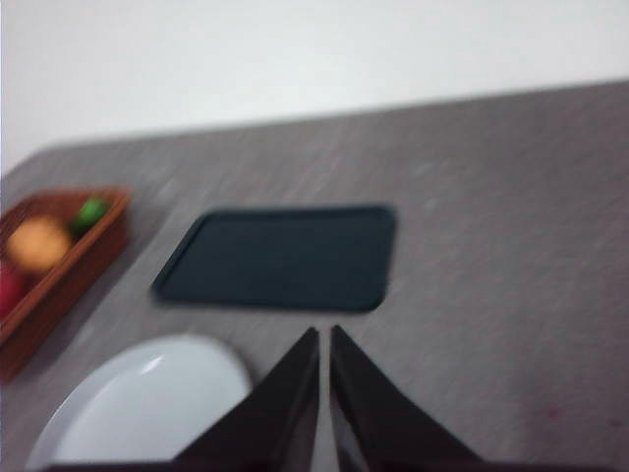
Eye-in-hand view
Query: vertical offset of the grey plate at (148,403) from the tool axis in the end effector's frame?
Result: 8.2 in down
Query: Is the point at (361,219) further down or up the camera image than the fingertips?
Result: Up
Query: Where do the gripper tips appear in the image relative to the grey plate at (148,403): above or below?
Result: Above
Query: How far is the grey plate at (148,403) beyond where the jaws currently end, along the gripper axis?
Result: Around 8.2 in
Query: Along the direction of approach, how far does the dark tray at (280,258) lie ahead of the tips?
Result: Around 13.9 in
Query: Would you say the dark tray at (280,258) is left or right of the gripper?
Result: Left
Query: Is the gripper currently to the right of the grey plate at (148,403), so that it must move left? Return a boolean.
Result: True
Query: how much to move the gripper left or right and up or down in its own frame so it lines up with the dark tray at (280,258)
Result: 1.9 in left and 5.3 in down
